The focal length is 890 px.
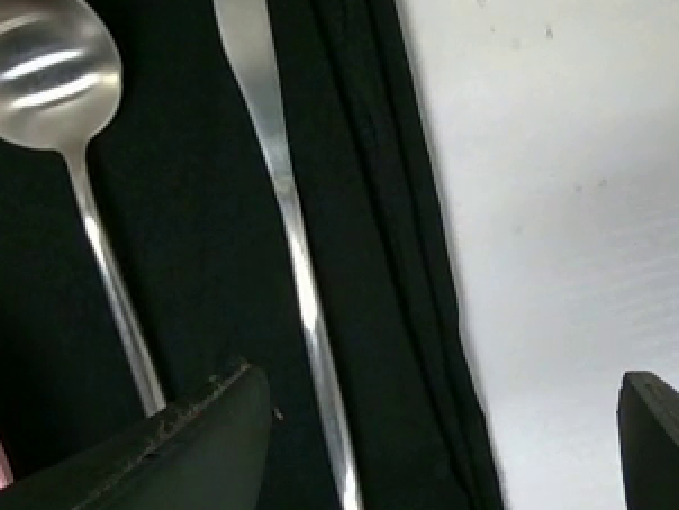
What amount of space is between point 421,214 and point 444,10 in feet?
0.197

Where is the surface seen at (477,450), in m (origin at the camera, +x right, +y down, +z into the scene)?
(0.044, 0.061, 0.273)

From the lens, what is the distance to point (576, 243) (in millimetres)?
262

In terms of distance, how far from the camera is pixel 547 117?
0.258 meters

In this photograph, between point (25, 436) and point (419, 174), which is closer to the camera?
point (419, 174)

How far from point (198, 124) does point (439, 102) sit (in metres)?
0.071

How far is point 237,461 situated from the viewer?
0.138 m

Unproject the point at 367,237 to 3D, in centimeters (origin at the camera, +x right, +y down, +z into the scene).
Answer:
(0.9, -0.5, 26.6)

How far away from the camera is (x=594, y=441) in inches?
10.61

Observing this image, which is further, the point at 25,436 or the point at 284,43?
the point at 25,436

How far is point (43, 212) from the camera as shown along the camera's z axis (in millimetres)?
280

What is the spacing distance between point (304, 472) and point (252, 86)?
11.9 cm

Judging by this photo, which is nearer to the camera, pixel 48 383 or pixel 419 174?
pixel 419 174

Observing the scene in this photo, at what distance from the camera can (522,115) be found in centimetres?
25.9

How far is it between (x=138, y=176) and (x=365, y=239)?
0.070 meters

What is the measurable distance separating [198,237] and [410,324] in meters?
0.069

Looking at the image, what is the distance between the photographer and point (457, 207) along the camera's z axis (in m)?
0.266

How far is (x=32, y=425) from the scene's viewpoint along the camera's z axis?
291mm

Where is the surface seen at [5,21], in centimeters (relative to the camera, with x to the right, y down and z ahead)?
(-8.8, -6.3, 25.3)

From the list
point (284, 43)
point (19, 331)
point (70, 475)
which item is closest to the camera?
point (70, 475)

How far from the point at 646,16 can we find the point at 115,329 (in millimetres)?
185

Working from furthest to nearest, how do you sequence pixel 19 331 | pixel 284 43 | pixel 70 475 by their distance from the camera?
pixel 19 331 > pixel 284 43 > pixel 70 475

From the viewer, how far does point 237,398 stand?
0.139m
